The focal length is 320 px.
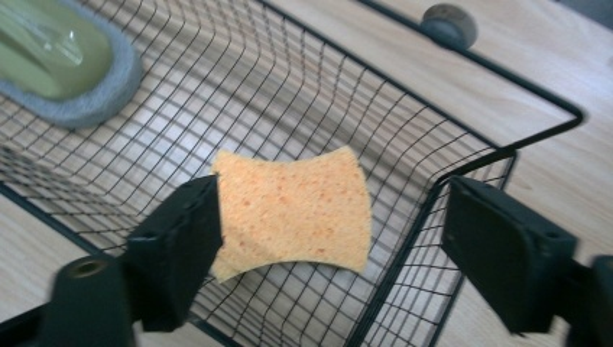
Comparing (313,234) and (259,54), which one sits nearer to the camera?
(313,234)

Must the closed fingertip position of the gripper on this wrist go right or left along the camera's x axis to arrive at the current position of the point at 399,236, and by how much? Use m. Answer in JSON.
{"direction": "right", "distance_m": 0.056}

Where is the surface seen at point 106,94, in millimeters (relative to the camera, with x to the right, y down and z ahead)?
(-133, -52, 208)

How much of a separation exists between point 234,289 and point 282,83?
151 mm

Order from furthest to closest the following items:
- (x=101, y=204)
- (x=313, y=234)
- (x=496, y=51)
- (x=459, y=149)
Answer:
(x=496, y=51)
(x=459, y=149)
(x=101, y=204)
(x=313, y=234)

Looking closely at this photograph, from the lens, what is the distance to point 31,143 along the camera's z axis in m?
0.213

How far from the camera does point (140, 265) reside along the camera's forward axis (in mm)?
64

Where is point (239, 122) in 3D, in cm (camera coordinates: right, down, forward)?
(-4.9, -3.7, 23.1)

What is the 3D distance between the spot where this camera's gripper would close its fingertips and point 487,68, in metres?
0.075

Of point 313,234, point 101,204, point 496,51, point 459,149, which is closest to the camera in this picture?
point 313,234

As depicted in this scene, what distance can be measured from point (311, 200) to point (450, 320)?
123mm

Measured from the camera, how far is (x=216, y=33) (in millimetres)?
249

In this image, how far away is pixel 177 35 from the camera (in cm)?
24.6

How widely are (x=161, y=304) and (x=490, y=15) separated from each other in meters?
0.333

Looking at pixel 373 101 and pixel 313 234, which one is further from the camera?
pixel 373 101

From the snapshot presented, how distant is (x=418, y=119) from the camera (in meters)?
0.242

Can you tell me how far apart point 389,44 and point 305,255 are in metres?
0.187

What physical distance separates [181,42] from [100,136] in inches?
3.67

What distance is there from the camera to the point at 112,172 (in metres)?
0.213

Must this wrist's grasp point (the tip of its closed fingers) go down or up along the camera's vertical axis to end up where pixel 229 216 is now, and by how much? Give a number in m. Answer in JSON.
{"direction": "down", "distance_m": 0.019}

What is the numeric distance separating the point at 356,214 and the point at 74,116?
0.193m

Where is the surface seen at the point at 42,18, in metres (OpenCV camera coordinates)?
(-0.161, -0.095, 0.191)

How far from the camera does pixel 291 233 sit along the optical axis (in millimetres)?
183

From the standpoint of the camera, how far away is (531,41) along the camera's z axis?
0.895 feet

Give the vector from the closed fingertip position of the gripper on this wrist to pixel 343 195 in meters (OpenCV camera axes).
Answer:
(0.014, 0.007, 0.079)

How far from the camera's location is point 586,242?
22.6 cm

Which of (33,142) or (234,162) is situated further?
(33,142)
